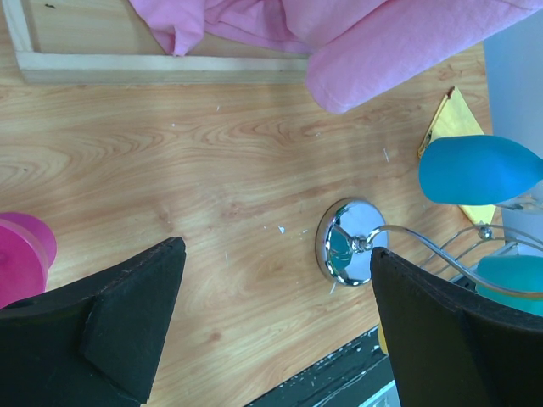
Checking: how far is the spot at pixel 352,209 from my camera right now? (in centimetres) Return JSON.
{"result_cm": 53.2}
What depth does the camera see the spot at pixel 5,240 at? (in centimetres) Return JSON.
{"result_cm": 20.6}
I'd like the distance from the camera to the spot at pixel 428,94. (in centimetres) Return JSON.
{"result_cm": 65.8}
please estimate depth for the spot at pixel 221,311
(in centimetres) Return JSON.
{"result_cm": 44.5}
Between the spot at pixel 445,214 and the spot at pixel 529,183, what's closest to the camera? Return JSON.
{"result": "spot at pixel 529,183"}
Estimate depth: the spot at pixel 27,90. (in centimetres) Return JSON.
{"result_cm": 33.2}
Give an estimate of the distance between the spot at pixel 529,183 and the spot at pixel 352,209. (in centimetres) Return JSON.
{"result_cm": 25.3}
